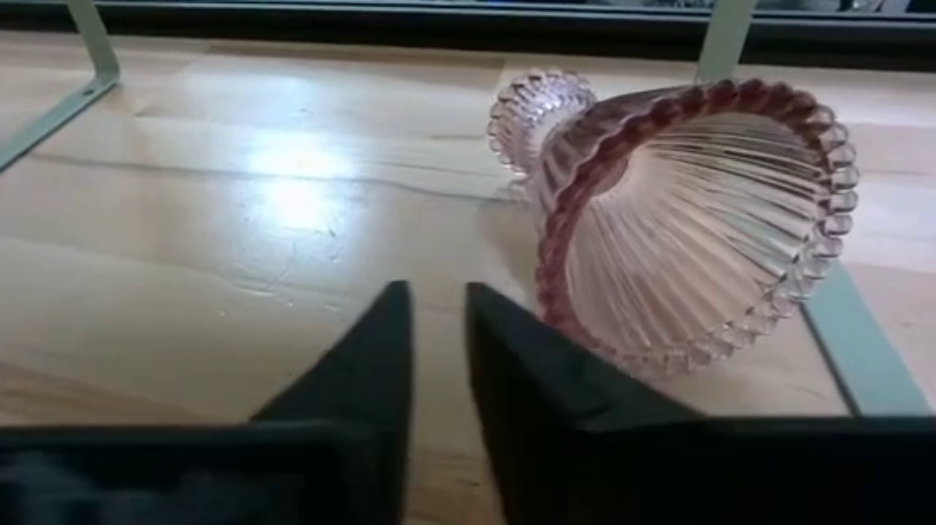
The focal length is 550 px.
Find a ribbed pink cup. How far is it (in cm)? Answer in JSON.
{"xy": [692, 180], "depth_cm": 13.5}
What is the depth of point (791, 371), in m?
0.127
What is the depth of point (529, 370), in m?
0.072
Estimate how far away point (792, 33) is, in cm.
24.6
